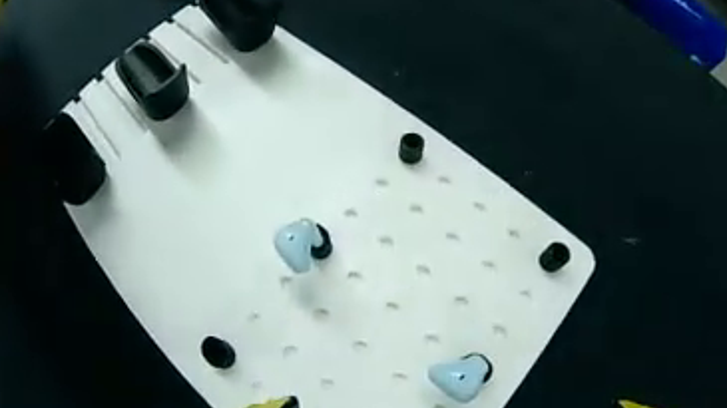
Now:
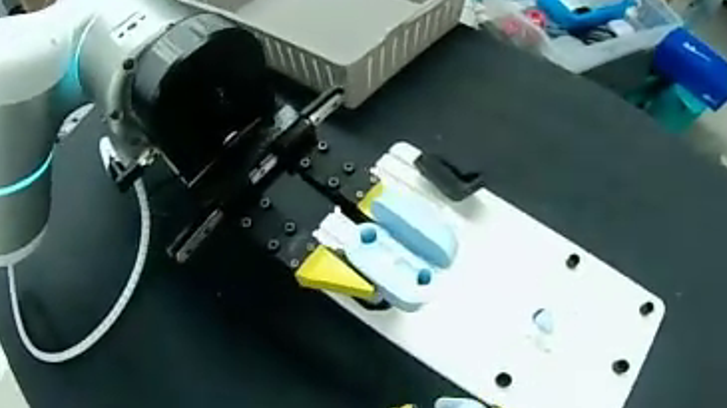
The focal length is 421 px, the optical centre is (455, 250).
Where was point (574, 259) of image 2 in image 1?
[414, 143]
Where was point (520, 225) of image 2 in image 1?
[343, 91]
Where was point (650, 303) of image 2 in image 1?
[562, 247]
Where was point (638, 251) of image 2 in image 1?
[557, 156]
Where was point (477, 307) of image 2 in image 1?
[222, 213]
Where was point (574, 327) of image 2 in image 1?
[395, 269]
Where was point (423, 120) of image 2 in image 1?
out of view
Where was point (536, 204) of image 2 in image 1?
[384, 66]
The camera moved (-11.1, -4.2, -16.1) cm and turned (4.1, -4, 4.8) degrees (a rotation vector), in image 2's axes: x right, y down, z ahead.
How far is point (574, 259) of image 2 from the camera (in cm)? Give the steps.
In image 1: (414, 143)
Lens distortion: small
Without the rotation = (414, 143) rotated by (-4.1, 4, -4.8) degrees = (437, 177)
Disparity in x = 437 − 574 = -137 px
Pixels from centre = 437 − 455 = -18 px
Depth = (focal length × move right − pixels from centre × move ahead) / disparity = (421 × (-11.1) − (-18) × (-16.1)) / (-137) = (-4673.1 − 289.8) / (-137) = -4962.9 / (-137) = 36.2 cm
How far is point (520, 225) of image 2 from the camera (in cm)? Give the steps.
In image 1: (343, 91)
Lens distortion: too large to triangulate
Estimated depth ≈ 37.1 cm
